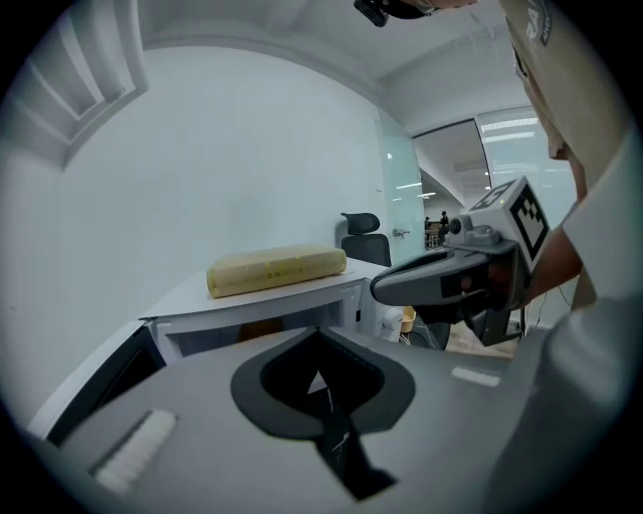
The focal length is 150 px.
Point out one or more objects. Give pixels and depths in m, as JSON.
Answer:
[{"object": "container", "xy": [260, 328], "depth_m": 0.362}]

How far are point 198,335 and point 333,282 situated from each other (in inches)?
12.57

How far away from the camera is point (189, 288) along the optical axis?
8.93 inches

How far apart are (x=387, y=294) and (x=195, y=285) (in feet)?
1.06

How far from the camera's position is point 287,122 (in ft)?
2.48

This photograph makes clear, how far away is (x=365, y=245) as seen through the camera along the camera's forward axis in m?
1.01

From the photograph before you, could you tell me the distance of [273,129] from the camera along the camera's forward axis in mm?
716

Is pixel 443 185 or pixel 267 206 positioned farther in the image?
pixel 443 185

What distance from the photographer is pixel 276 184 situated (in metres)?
0.77

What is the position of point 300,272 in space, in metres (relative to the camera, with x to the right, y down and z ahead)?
(-0.028, 0.027, 0.230)

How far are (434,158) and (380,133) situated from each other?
6.706ft

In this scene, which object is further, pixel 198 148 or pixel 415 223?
pixel 415 223

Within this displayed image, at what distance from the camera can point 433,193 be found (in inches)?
123.28

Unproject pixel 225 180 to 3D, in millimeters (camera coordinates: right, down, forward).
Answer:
(-452, -361, 621)

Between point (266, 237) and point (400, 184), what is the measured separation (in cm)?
152.3

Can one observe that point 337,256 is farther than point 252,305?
Yes

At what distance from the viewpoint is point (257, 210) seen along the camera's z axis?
2.383ft

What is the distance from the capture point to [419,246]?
1721mm
